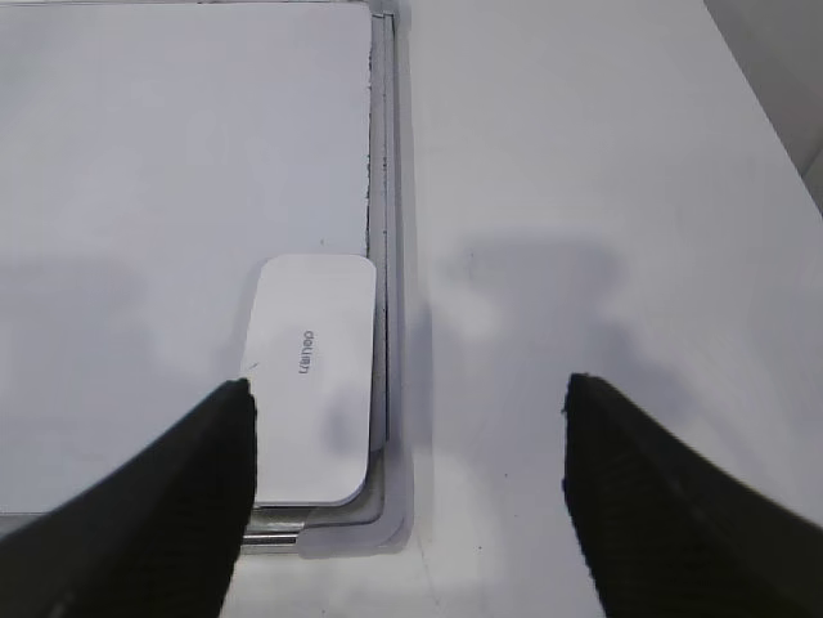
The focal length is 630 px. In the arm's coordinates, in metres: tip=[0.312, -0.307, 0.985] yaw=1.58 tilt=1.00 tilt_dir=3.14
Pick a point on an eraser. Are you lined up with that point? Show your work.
Eraser: at (315, 374)
Spot straight below the gripper: (390, 573)
Error right in the image ≈ -0.035 m
Error up in the image ≈ 0.077 m
Image right, in the arm's axes = (cos(yaw), sin(yaw)) = (cos(1.58), sin(1.58)) = (-0.009, 1.000)
Image up, in the arm's axes = (-sin(yaw), cos(yaw)) = (-1.000, -0.009)
Move = error right * image right + error up * image up = -0.035 * (-0.009, 1.000) + 0.077 * (-1.000, -0.009) = (-0.077, -0.036) m
Goal = tip + move = (0.312, -0.307) + (-0.077, -0.036) = (0.235, -0.343) m
Length of the move = sqrt((-0.077)^2 + (-0.036)^2) = 0.085 m
Lined up (within 0.02 m)? 0.085 >= 0.02, so no
